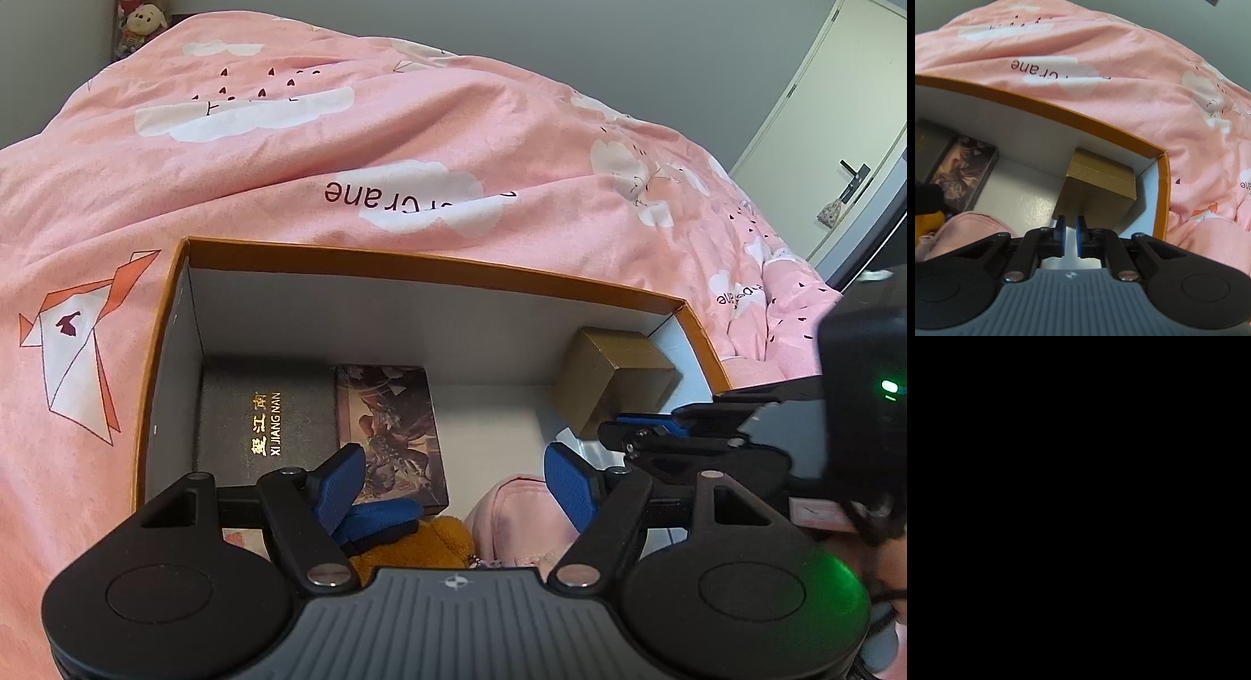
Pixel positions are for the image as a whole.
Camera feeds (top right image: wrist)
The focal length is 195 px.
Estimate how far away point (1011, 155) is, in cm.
22.4
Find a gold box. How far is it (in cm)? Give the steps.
Location: (1101, 185)
Edge pixels: (1064, 183), (1130, 206)
Apparent size = √((1130 - 1064)² + (206 - 183)²) = 70 px
Real size ≈ 5.9 cm
Distance from the camera = focal length × real size / apparent size = 195 × 5.9 / 70 = 16.4 cm
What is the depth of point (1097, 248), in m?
0.091
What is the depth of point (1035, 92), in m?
0.271
